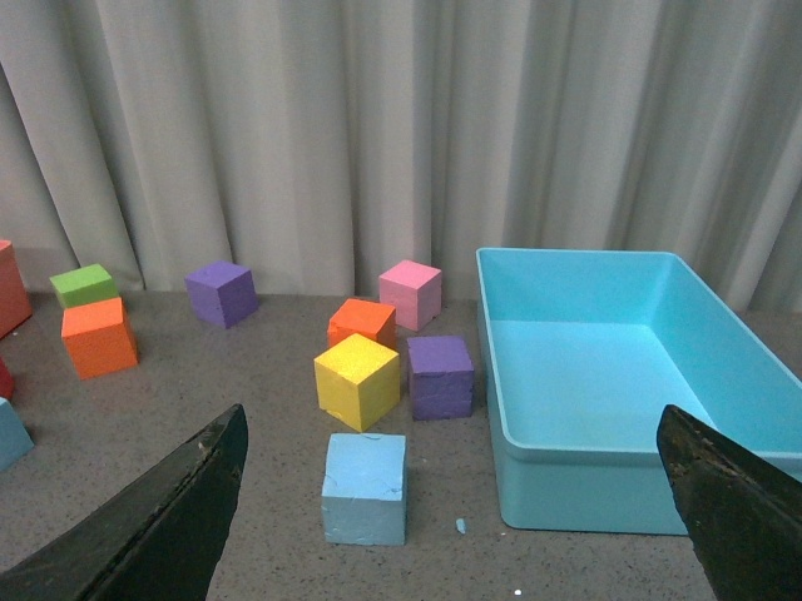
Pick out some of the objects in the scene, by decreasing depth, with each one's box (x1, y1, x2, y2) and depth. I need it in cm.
1. orange cube: [0, 240, 33, 338], 64.0 cm
2. purple cube: [185, 260, 258, 328], 61.9 cm
3. green cube: [50, 264, 119, 308], 61.7 cm
4. pink cube: [380, 260, 441, 332], 61.3 cm
5. blue plastic bin: [477, 248, 802, 535], 59.1 cm
6. orange cube: [327, 298, 396, 351], 53.8 cm
7. orange cube: [61, 297, 138, 379], 53.6 cm
8. purple cube: [407, 336, 474, 421], 47.0 cm
9. yellow cube: [315, 334, 400, 432], 45.6 cm
10. light blue cube: [0, 398, 34, 471], 45.0 cm
11. light blue cube: [322, 433, 407, 546], 36.4 cm

